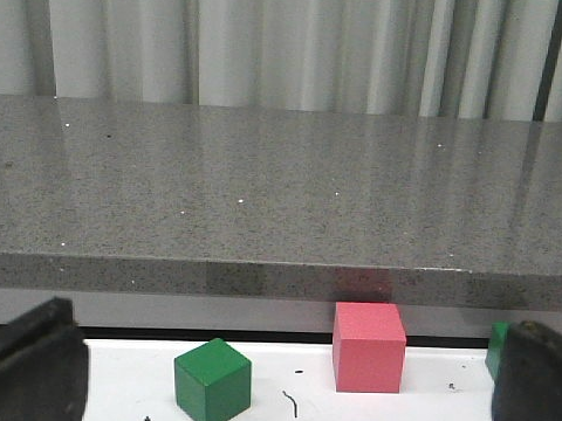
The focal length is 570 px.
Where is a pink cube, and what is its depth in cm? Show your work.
Location: (368, 330)
Edge pixels: (369, 303), (369, 391)
Span in the image = 391 - 303 = 88 px
Actual span ~ 8.1 cm
Distance = focal length * actual span / span in the image = 570 * 8.1 / 88 = 52.5 cm
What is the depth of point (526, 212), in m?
0.708
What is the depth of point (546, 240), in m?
0.637
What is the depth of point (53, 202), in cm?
66.0
